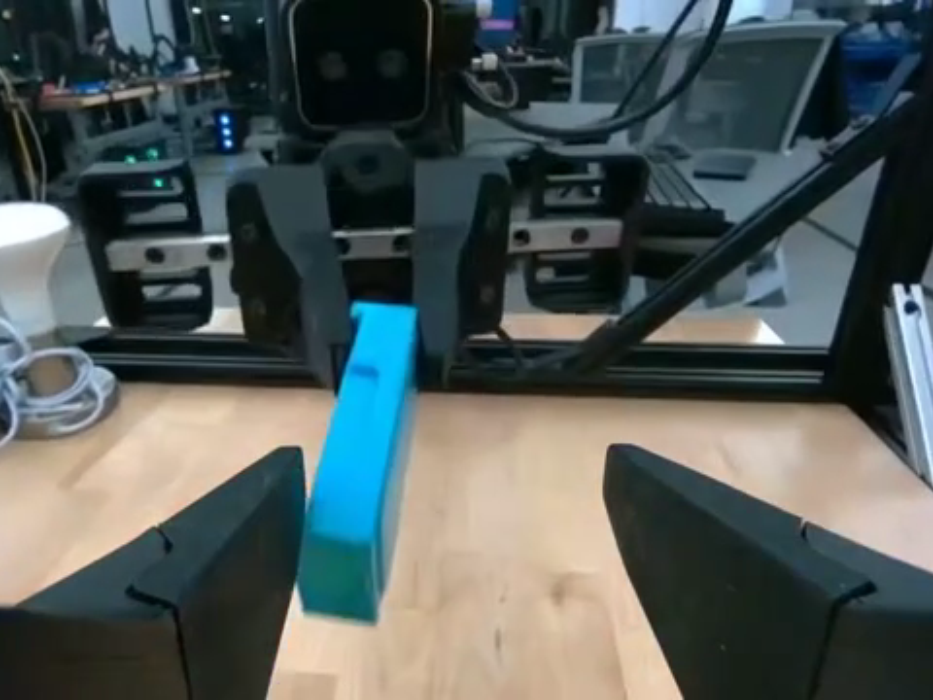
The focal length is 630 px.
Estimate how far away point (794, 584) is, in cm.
6.2
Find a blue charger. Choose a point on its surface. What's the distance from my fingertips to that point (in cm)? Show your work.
Where the fingertips would meet: pixel (452, 466), depth: about 11.0 cm
Blue charger: pixel (360, 475), depth: about 12.0 cm
Ahead = object depth - fingertip depth = 12.0 - 11.0 = 1.0 cm
Right of the fingertips: about -1.6 cm
Down from the fingertips: about 0.3 cm
Distance = sqrt(ahead^2 + right^2 + down^2) = sqrt(1.0^2 + (-1.6)^2 + 0.3^2) = 1.9 cm
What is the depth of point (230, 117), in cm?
537.6
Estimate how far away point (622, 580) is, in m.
0.36
